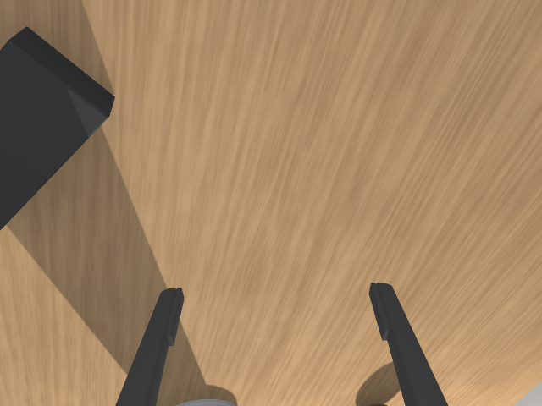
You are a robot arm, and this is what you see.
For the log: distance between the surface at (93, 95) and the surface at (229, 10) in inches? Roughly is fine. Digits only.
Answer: 3
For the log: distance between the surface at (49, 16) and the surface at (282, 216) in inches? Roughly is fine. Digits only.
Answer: 6
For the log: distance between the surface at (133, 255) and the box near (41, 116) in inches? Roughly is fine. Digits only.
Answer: 4
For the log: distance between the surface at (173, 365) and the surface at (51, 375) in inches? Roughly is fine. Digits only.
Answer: 4
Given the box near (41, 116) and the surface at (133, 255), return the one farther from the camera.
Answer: surface at (133, 255)
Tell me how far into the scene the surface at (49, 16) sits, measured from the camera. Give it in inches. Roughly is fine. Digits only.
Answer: 6
